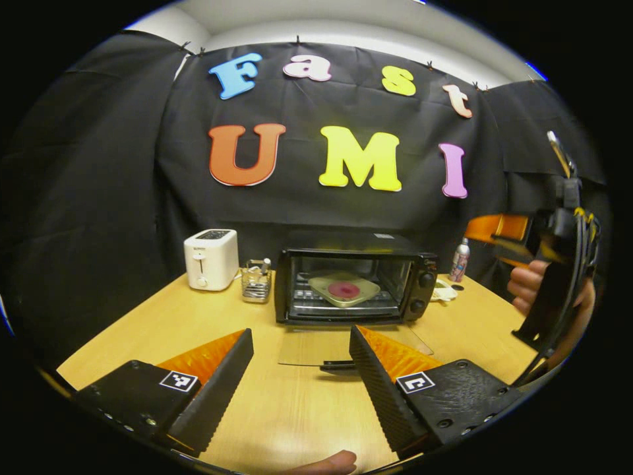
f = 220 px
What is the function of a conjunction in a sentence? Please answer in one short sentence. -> A conjunction joins words, phrases, or clauses together.
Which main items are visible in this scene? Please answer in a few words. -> Toaster, oven, wire rack, spray can, colorful letters, table
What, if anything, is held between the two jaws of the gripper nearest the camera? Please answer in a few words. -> Nothing; the jaws are empty
Of pixel [335, 295] and pixel [141, 151], which has the smaller depth? -> pixel [335, 295]
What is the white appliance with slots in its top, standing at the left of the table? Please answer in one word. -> Toaster
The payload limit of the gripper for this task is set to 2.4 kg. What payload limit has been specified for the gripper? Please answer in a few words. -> 2.4 kg
Which would the camera see as farther away: the light wooden table at [150, 336] or pixel [241, 138]? -> pixel [241, 138]
